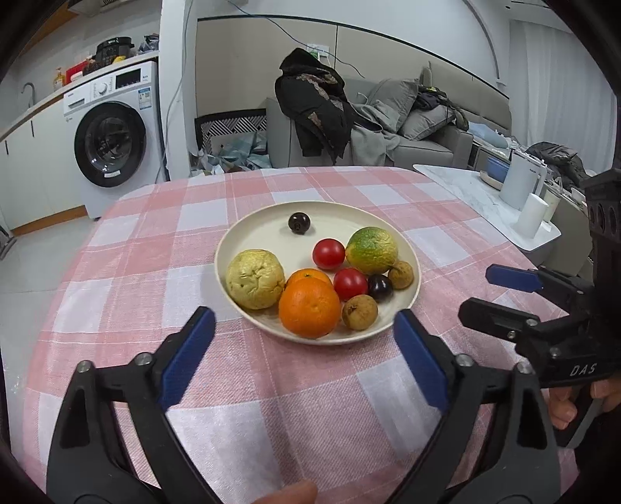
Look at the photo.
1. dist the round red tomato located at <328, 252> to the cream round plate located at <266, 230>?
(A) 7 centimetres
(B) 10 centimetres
B
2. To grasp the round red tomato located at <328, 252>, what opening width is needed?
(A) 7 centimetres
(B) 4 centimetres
B
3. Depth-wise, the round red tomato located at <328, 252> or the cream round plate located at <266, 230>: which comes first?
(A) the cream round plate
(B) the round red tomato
B
